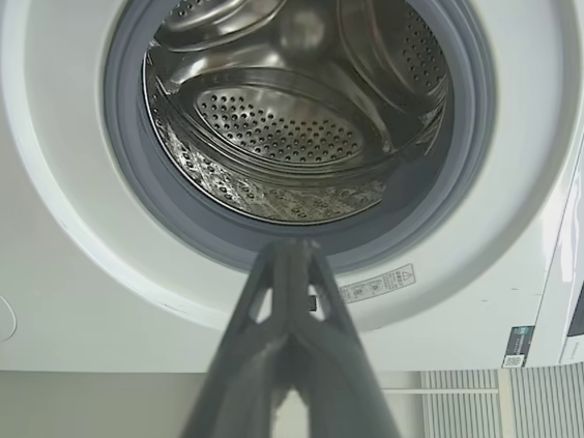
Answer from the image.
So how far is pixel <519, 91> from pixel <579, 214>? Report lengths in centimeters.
Roughly 13.8 centimeters in a straight line.
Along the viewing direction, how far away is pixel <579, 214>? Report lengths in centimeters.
It's roughly 47.1 centimeters from the lens.
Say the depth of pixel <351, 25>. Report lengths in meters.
Approximately 0.441 meters.
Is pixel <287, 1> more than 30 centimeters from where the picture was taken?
yes
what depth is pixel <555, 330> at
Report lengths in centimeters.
Roughly 54.2 centimeters.
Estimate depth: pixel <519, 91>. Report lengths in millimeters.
425 millimeters or so.
